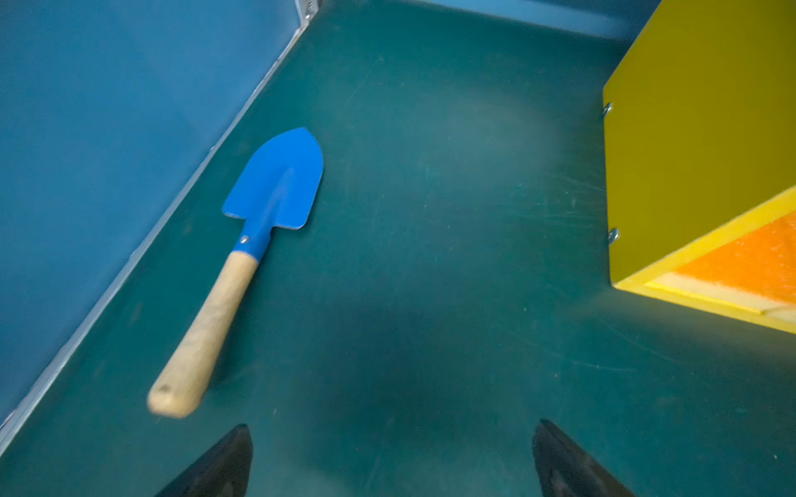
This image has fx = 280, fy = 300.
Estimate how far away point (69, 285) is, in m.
0.194
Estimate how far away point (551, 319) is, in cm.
18.4
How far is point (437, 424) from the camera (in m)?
0.160
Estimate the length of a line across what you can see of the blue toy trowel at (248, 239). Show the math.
Physical size ≈ 20.9 cm
Edges: (150, 410), (310, 134)
Size in pixels = √((310 − 150)² + (410 − 134)²) = 319 px
